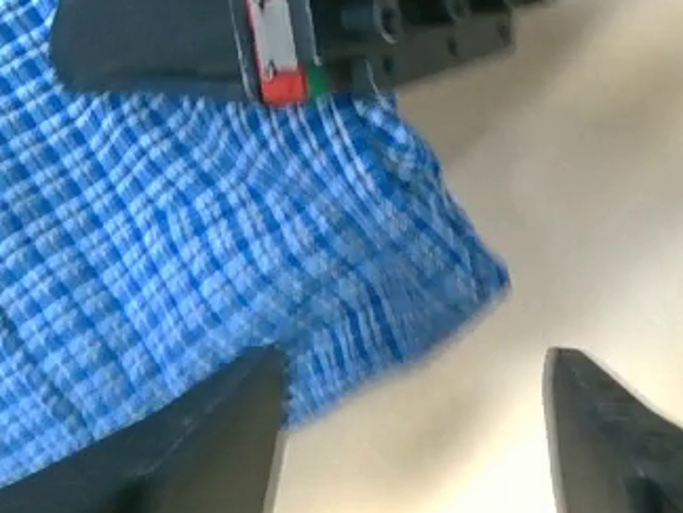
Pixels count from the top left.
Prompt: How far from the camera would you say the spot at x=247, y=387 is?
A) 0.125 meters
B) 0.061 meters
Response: A)

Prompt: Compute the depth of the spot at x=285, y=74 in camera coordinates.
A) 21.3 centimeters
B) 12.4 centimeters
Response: B)

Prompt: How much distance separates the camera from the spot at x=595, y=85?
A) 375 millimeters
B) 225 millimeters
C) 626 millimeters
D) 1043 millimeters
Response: B)

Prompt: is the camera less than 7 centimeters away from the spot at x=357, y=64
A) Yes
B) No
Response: B)

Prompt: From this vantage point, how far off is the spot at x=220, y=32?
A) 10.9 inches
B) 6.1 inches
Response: B)

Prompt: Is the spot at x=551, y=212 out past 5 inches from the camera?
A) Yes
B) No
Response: A)

